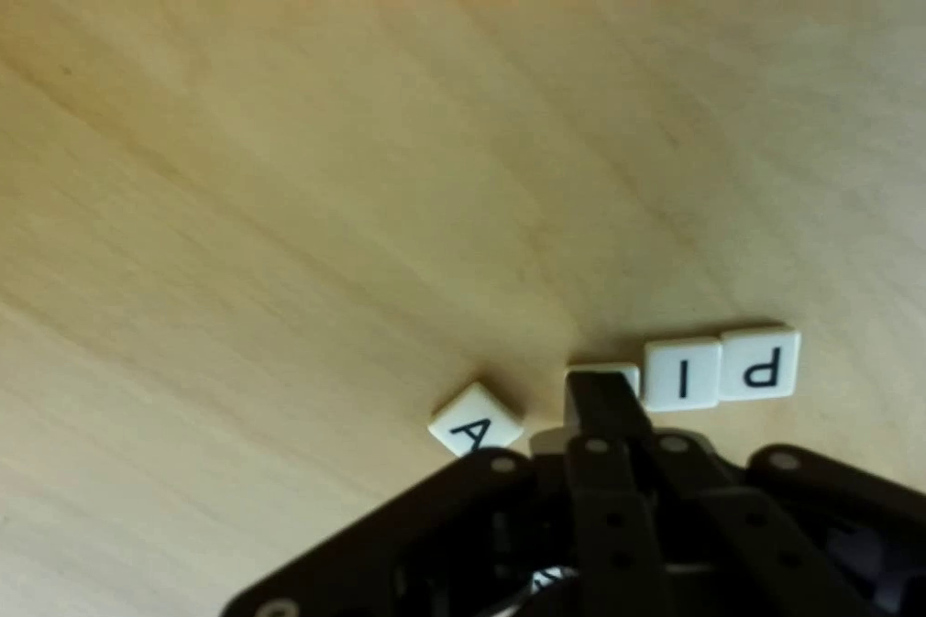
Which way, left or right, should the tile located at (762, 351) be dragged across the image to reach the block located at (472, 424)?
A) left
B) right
A) left
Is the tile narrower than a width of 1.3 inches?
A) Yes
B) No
A) Yes
